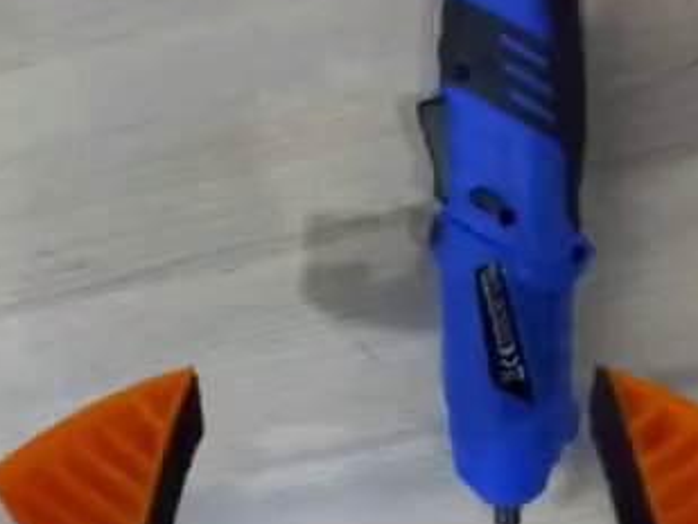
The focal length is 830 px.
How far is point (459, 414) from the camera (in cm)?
29.9
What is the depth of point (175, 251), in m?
0.331
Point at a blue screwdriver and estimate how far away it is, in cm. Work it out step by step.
Pixel: (504, 249)
Edges: (437, 265), (588, 260)
Size in the image = √((588 − 437)² + (265 − 260)²) = 151 px
Physical size ≈ 5.2 cm
Depth = focal length × physical size / size in the image = 830 × 5.2 / 151 = 28.6 cm
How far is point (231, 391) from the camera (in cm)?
34.9
